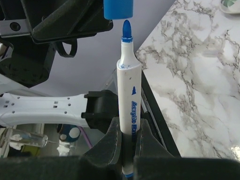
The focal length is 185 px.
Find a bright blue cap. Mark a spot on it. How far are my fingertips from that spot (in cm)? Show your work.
Where the fingertips would meet: pixel (132, 123), depth: about 14.9 cm
Bright blue cap: pixel (118, 1), depth: about 7.1 cm
Forward = object depth - fingertip depth = 7.1 - 14.9 = -7.8 cm
Right of the fingertips: about -0.2 cm
Down from the fingertips: about -5.7 cm
Total distance = sqrt(forward^2 + right^2 + down^2) = sqrt((-7.8)^2 + (-0.2)^2 + (-5.7)^2) = 9.7 cm
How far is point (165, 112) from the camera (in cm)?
42.9
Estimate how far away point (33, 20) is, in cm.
11.6
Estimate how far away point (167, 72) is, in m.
0.470
